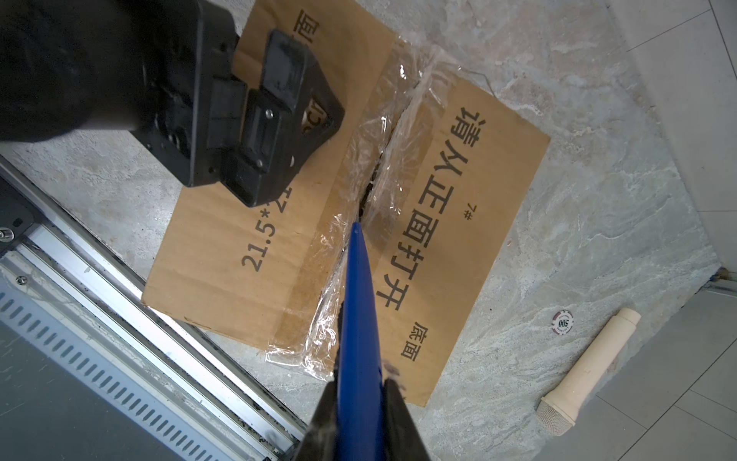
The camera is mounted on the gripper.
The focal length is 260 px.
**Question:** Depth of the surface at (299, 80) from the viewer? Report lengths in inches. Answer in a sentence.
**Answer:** The photo places the surface at (299, 80) at a depth of 4.0 inches.

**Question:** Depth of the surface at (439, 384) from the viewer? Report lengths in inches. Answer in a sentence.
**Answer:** The photo places the surface at (439, 384) at a depth of 16.4 inches.

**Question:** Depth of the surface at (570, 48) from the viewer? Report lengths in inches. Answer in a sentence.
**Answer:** The photo places the surface at (570, 48) at a depth of 14.7 inches.

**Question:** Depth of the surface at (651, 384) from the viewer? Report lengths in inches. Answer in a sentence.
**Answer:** The photo places the surface at (651, 384) at a depth of 19.0 inches.

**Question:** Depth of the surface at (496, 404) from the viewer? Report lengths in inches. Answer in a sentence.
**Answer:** The photo places the surface at (496, 404) at a depth of 17.3 inches.

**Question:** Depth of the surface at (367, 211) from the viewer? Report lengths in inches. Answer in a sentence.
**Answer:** The photo places the surface at (367, 211) at a depth of 6.9 inches.

